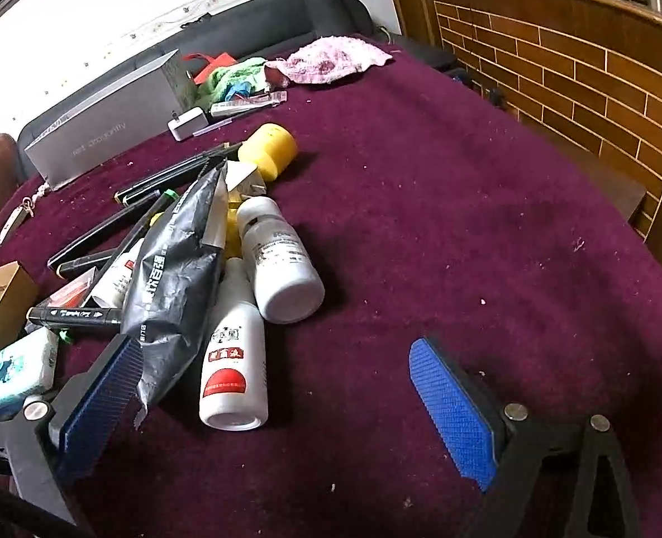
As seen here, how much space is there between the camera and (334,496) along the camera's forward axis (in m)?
0.115

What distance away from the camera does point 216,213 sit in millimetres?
155

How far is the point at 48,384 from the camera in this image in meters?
0.167

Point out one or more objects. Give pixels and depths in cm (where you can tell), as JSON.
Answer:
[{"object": "red-labelled white bottle", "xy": [232, 364], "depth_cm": 13.5}, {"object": "black packet", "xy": [174, 280], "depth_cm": 14.2}, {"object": "wooden counter", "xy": [570, 62]}, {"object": "yellow cap", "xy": [271, 149], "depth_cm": 25.2}]

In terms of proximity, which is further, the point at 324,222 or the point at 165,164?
the point at 165,164

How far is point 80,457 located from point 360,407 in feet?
0.361

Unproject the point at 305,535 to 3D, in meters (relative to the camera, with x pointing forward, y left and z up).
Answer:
(0.105, 0.004, -0.104)

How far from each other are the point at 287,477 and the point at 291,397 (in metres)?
0.038

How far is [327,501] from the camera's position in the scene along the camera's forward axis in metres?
0.114

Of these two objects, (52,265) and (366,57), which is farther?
(366,57)

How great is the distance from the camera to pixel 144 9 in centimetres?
106.7

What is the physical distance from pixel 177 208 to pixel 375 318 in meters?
0.110

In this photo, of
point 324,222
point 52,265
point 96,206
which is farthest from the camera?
point 96,206

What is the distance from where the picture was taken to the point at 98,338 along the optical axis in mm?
197

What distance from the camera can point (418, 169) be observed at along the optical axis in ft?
0.776

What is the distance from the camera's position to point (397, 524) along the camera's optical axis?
10.2cm

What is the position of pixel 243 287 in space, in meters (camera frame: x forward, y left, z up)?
(0.172, 0.044, -0.010)

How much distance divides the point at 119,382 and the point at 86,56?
1824 mm
